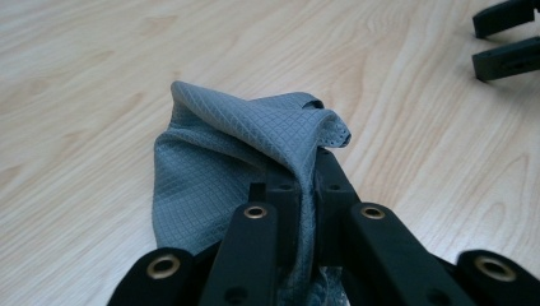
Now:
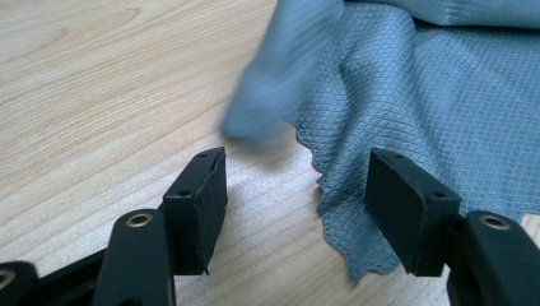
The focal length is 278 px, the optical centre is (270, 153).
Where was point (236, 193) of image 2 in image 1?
out of view
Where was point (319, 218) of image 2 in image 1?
out of view
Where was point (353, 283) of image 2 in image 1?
out of view
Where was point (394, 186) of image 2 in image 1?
on the gripper
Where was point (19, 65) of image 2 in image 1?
out of view
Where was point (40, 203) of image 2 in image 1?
out of view
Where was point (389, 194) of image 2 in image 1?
on the gripper
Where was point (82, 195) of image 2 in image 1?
out of view
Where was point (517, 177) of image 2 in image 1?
out of view
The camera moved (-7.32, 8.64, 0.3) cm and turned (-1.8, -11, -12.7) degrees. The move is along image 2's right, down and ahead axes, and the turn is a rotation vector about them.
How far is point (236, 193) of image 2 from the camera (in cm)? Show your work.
Match in image 1: out of view, so can't triangulate
Depth by eye: about 11.0 cm
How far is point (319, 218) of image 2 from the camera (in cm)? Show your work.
Match in image 1: out of view, so can't triangulate
Depth by eye: about 10.5 cm
